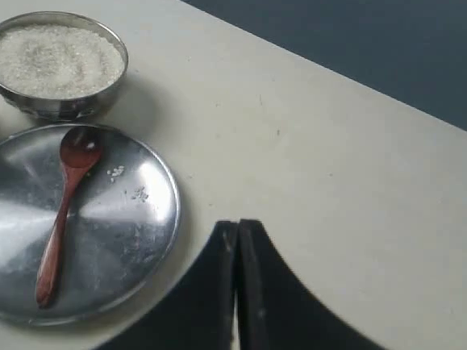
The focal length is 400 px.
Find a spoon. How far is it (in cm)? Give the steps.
Location: (80, 147)
Endpoints: (36, 283), (88, 126)
Apparent size = √((88 - 36)² + (283 - 126)²) = 165 px
Actual size ≈ 16.0 cm
Distance from the camera = focal length × actual size / apparent size = 400 × 16.0 / 165 = 38.8 cm
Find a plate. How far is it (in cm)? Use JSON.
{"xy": [123, 219], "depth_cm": 38.4}
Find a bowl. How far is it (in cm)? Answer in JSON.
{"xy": [55, 110], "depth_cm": 38.5}
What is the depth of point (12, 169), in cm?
38.7
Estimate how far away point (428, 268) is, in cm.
44.6
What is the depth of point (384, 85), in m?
0.853
